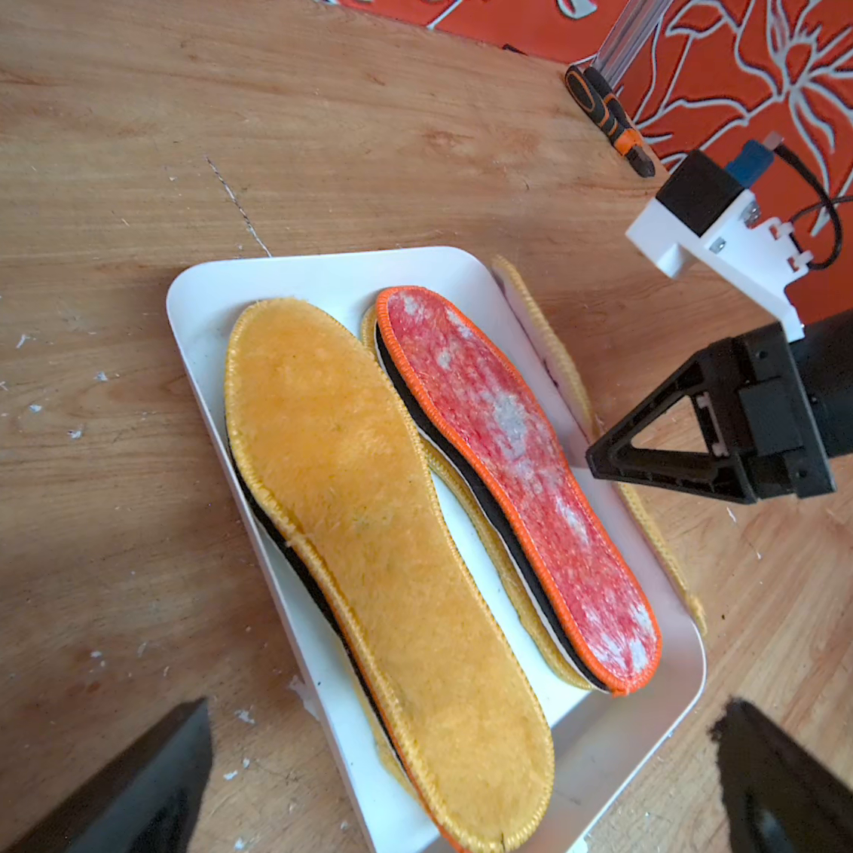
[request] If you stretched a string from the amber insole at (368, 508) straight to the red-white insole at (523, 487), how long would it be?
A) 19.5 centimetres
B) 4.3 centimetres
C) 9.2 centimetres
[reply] C) 9.2 centimetres
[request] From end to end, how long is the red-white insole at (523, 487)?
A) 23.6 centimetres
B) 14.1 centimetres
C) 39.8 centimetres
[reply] A) 23.6 centimetres
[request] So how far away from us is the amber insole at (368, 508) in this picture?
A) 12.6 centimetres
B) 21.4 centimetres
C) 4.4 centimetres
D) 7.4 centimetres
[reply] B) 21.4 centimetres
